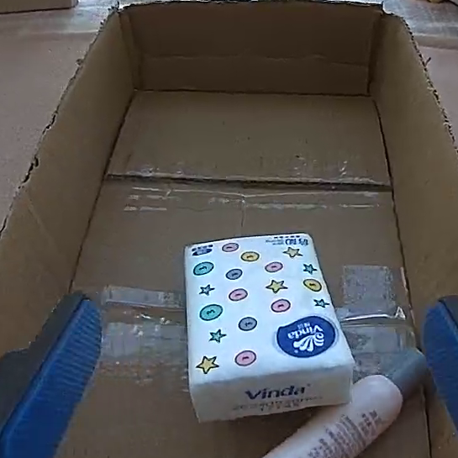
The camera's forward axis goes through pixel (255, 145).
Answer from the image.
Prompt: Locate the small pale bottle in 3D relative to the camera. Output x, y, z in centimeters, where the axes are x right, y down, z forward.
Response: (2.5, 9.3, 15.6)

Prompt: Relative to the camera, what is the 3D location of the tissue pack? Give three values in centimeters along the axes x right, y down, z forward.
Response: (0.3, 5.8, 17.5)

